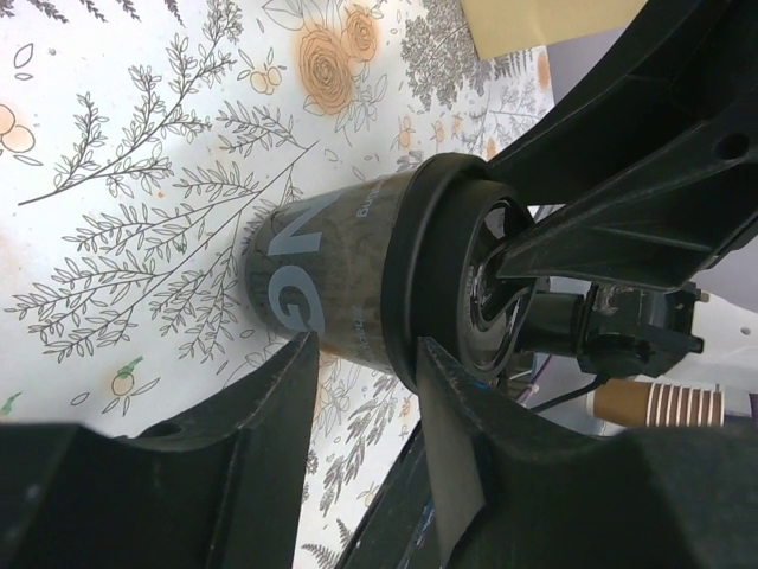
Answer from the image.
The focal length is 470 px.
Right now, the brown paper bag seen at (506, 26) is 320 mm from the gripper tips.
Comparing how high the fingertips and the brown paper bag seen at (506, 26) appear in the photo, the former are lower.
